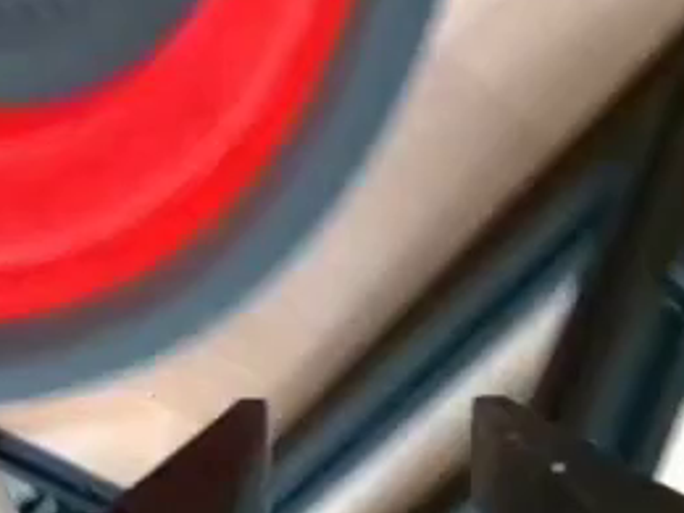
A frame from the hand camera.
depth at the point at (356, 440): 26.6 cm
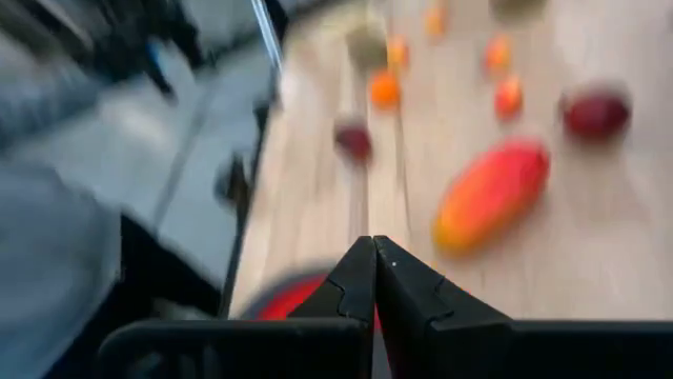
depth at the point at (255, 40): 75.9 cm
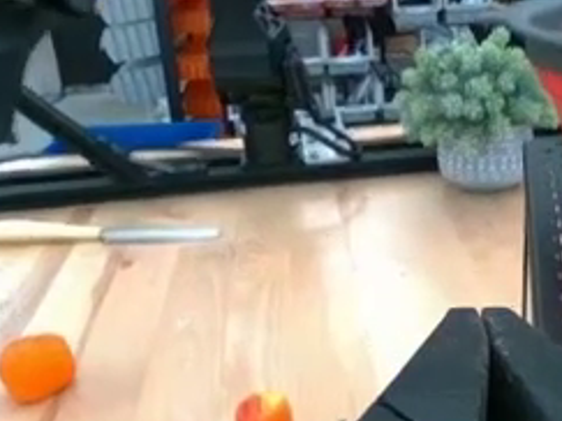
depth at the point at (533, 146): 39.6 cm
